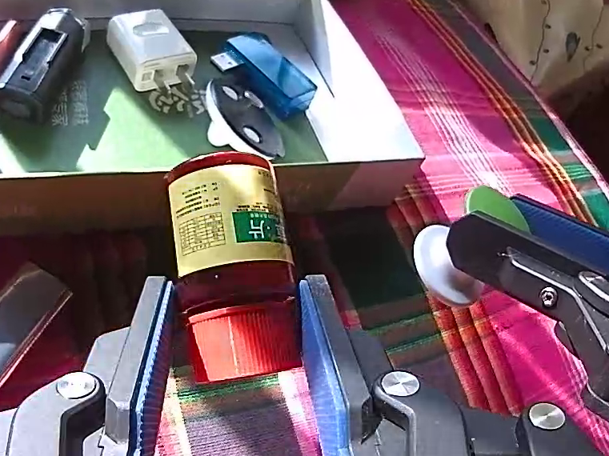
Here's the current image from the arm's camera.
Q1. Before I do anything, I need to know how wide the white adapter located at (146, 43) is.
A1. About 3.3 centimetres

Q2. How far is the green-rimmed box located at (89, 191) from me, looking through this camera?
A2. About 16.2 centimetres

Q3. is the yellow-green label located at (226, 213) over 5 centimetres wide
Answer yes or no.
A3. No

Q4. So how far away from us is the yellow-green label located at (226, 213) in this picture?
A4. About 11.9 centimetres

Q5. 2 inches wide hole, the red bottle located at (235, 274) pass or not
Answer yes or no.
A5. Yes

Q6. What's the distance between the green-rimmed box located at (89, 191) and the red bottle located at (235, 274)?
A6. About 7.1 centimetres

